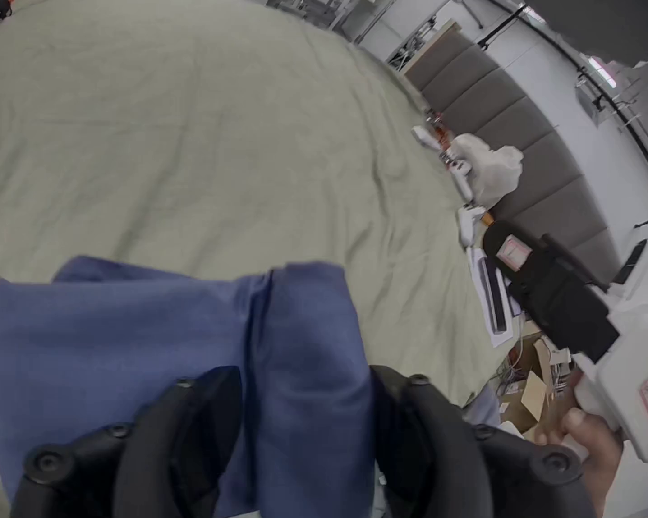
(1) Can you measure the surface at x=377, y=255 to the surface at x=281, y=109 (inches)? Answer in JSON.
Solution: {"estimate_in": 9.0}
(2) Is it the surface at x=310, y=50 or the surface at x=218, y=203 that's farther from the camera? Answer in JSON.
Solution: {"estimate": "surface at x=310, y=50"}
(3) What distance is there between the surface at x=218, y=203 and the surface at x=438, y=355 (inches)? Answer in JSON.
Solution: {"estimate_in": 11.9}
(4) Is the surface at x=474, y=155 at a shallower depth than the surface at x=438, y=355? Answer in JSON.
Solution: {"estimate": false}
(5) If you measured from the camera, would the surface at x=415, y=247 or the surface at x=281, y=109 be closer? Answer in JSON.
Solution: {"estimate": "surface at x=281, y=109"}
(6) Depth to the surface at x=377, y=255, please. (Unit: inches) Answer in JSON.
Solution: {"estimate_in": 11.4}
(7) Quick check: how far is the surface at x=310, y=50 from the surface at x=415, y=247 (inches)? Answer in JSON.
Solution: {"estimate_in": 20.5}
